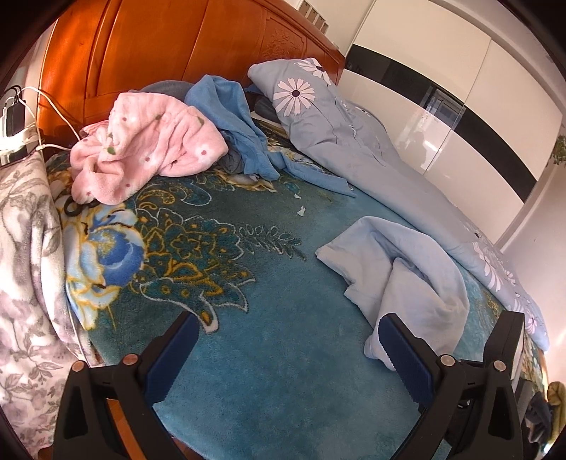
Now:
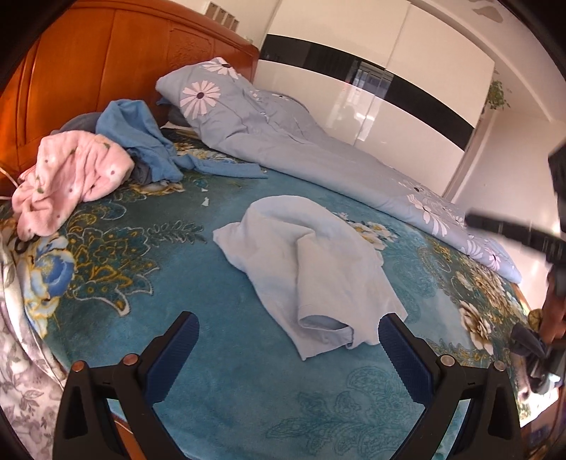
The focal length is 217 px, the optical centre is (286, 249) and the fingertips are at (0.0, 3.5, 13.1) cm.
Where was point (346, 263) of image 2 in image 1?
[438, 304]
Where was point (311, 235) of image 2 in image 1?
[408, 268]
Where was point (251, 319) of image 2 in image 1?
[348, 355]
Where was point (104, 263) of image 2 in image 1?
[185, 259]
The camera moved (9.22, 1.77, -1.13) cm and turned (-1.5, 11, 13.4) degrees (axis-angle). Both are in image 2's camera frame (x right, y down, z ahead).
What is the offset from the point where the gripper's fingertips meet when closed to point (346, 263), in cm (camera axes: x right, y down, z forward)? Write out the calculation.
In image 1: (438, 304)
Lens distortion: too large to triangulate
Depth ≈ 30.1 cm
Right of the camera ≈ 8.6 cm
Down from the camera ≈ 2.0 cm
Offset = (right, down, depth) − fingertips = (8.6, 2.0, 30.1) − (0.0, 3.5, 13.1) = (8.6, -1.5, 17.0) cm
Between the fingers? no
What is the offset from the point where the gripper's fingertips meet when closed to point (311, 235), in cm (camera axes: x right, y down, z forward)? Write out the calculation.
In image 1: (408, 268)
Lens distortion: too large to triangulate
Depth ≈ 31.4 cm
Right of the camera = (x − centre x) × depth / focal length = (311 − 286) × 31.4 / 217 = 3.6 cm
Down from the camera = (y − centre y) × depth / focal length = (235 − 249) × 31.4 / 217 = -2.0 cm
Offset = (right, down, depth) − fingertips = (3.6, -2.0, 31.4) − (0.0, 3.5, 13.1) = (3.6, -5.5, 18.3) cm
Between the fingers? no
